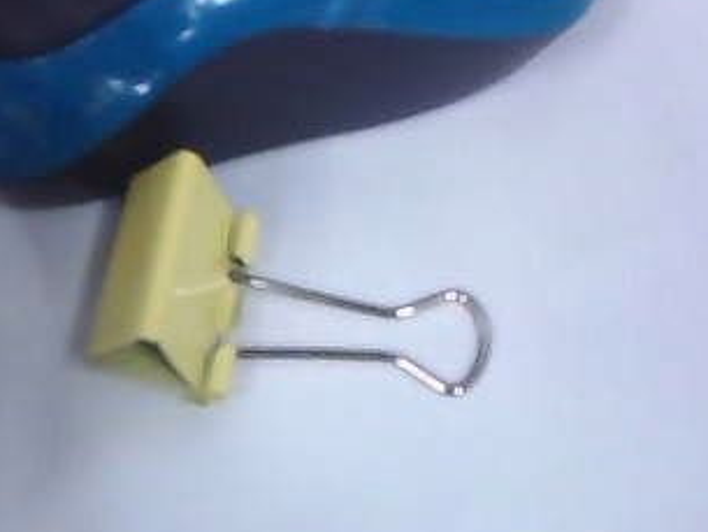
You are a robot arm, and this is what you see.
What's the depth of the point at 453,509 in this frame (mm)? Roughly 124 millimetres from the viewpoint.
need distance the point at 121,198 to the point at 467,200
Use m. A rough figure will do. Around 0.05 metres.
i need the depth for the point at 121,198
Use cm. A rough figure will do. Its depth is about 14 centimetres.
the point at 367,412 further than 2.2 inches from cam yes
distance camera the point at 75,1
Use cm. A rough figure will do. Looks like 12 centimetres.
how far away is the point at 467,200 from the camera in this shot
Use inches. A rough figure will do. Estimated at 6 inches.
